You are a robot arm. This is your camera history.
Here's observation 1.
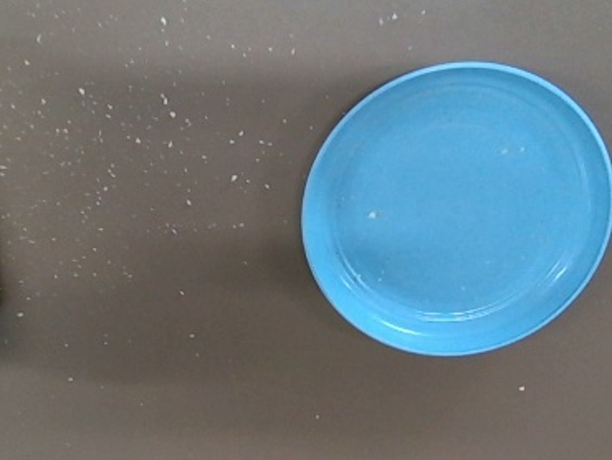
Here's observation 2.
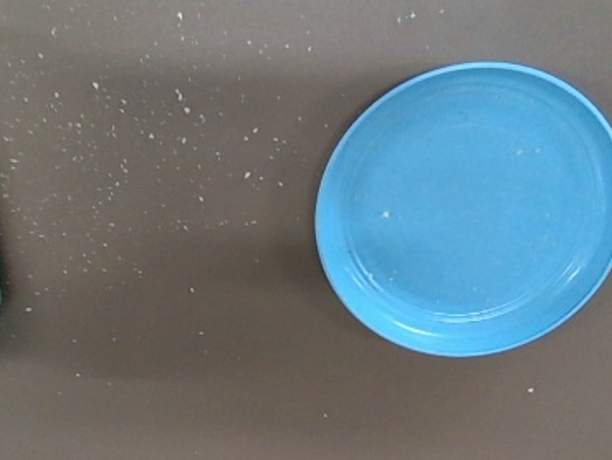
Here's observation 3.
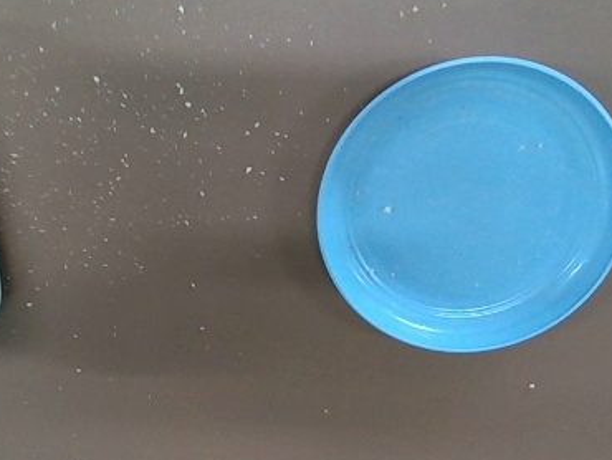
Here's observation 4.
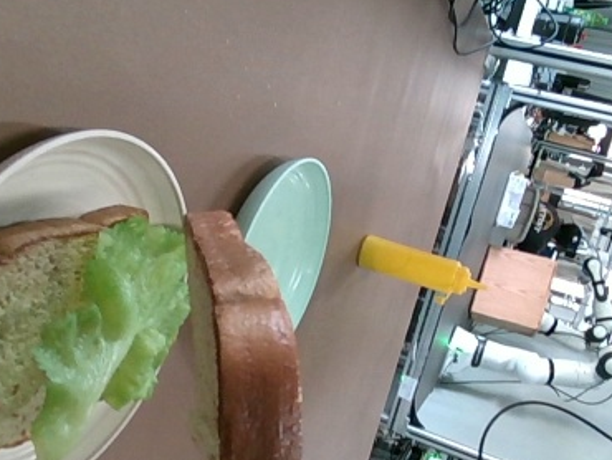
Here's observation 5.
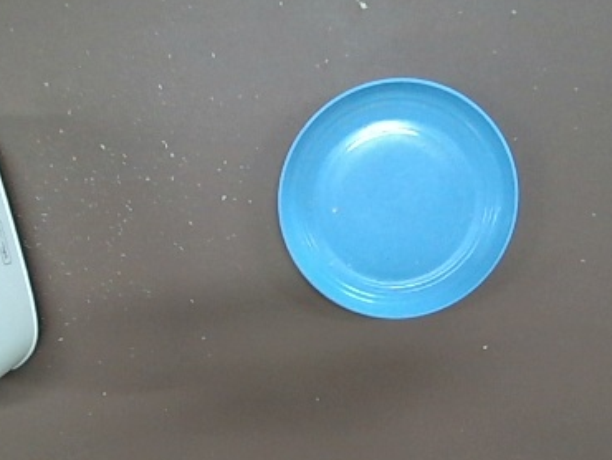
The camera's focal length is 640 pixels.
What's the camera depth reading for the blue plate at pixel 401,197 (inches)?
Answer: The blue plate at pixel 401,197 sits 21.7 inches from the camera.
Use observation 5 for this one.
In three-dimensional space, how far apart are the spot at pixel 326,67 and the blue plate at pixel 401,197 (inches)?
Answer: Going straight from the spot at pixel 326,67 to the blue plate at pixel 401,197 covers 4.9 inches.
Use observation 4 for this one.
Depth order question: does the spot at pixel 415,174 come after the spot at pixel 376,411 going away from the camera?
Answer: no
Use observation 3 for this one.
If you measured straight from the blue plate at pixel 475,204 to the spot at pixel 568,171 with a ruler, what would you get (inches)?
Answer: Measured point to point, the blue plate at pixel 475,204 and the spot at pixel 568,171 are 2.4 inches apart.
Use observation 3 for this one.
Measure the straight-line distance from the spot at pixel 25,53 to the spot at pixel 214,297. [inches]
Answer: Between the spot at pixel 25,53 and the spot at pixel 214,297, the distance is 7.9 inches.
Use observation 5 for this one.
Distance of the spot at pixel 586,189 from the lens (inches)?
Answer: The z-distance from the camera to the spot at pixel 586,189 is 21.9 inches.
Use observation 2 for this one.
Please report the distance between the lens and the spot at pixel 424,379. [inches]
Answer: From the lens, the spot at pixel 424,379 is about 19.1 inches away.
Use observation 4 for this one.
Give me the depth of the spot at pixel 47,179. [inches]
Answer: The depth of the spot at pixel 47,179 is 12.2 inches.
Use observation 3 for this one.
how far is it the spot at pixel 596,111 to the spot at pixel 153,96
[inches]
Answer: The segment joining the spot at pixel 596,111 and the spot at pixel 153,96 has a length of 10.7 inches.
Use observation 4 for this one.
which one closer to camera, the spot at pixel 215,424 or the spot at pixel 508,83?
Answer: Between the spot at pixel 215,424 and the spot at pixel 508,83, the one closer to the camera is the spot at pixel 215,424.
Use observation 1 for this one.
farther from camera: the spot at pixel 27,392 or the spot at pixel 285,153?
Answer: Comparing the spot at pixel 27,392 with the spot at pixel 285,153, the object at greater depth is the spot at pixel 27,392.
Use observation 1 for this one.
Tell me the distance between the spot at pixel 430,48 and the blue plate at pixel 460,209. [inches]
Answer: The segment joining the spot at pixel 430,48 and the blue plate at pixel 460,209 has a length of 4.1 inches.
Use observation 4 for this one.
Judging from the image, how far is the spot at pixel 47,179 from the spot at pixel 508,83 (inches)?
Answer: The Euclidean distance from the spot at pixel 47,179 to the spot at pixel 508,83 measures 75.9 inches.
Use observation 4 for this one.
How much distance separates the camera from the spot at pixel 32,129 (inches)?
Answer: The camera is separated from the spot at pixel 32,129 by 11.8 inches.
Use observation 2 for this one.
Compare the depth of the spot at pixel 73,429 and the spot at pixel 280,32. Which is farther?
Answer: Of the spot at pixel 73,429 and the spot at pixel 280,32, the one with the larger depth is the spot at pixel 73,429.
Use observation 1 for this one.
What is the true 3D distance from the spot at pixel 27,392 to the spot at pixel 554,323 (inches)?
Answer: The spot at pixel 27,392 and the spot at pixel 554,323 are 16.3 inches apart.
